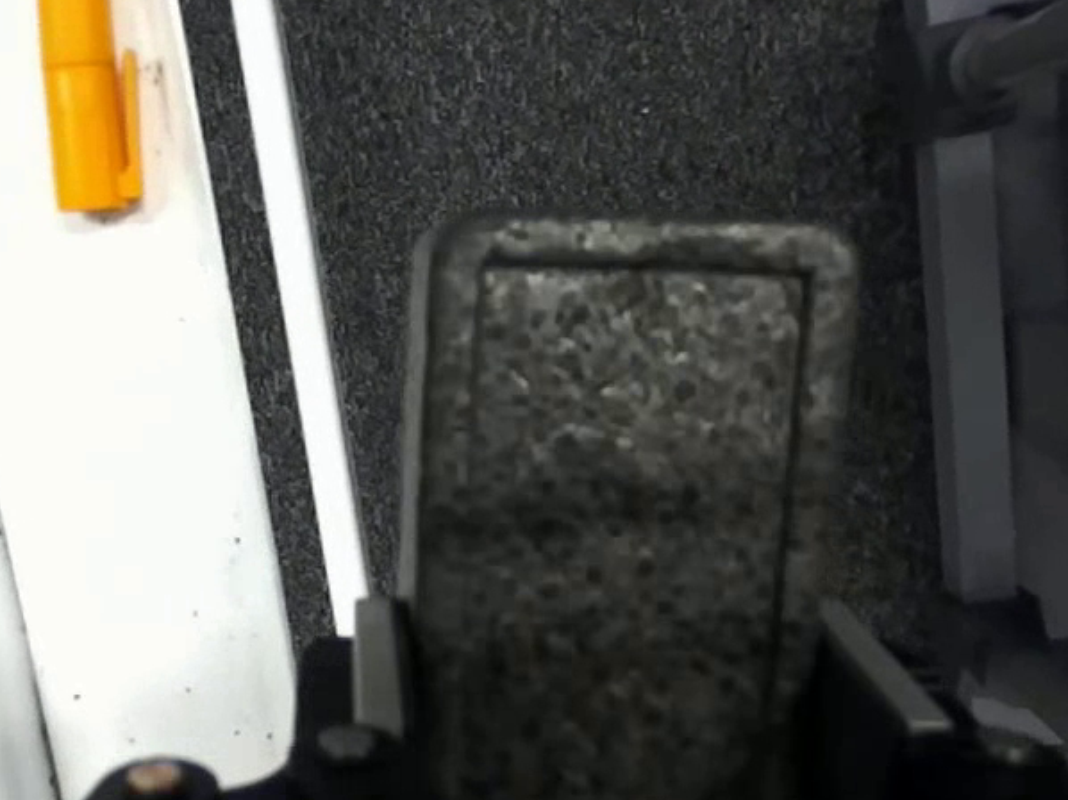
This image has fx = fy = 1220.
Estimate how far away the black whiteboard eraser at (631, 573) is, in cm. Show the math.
Actual size: about 5.3 cm
Edge pixels: (397, 553), (821, 590)
Size in the image = sqrt((821 - 397)^2 + (590 - 553)^2) = 426 px
Depth = focal length * actual size / size in the image = 1220 * 5.3 / 426 = 15.2 cm
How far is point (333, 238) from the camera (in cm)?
103.6
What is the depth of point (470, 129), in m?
1.006
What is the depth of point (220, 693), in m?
0.295
